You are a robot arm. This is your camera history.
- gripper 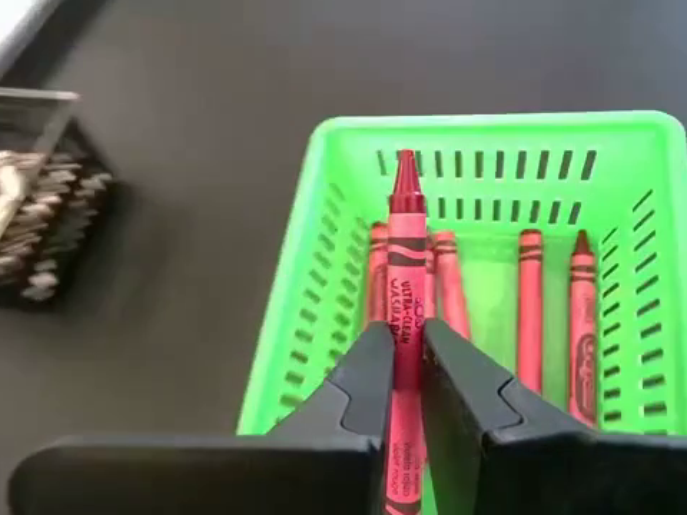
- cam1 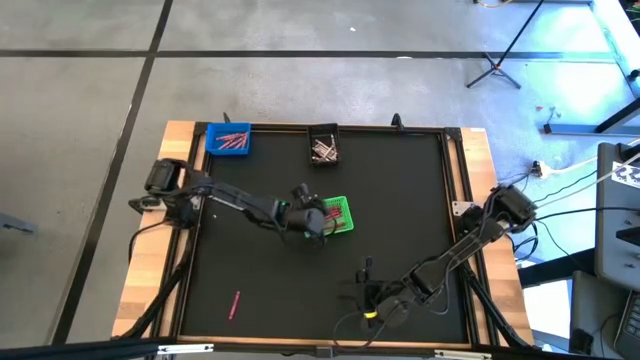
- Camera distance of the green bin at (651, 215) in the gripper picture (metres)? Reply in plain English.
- Its depth is about 0.141 m.
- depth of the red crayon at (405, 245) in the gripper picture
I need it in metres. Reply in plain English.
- Its depth is about 0.097 m.
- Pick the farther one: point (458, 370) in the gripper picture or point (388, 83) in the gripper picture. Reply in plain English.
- Point (388, 83) in the gripper picture is deeper.
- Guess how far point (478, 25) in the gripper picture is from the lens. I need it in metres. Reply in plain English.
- Its depth is about 0.248 m.
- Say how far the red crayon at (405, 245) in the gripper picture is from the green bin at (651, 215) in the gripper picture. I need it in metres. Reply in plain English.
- Estimated: 0.092 m.
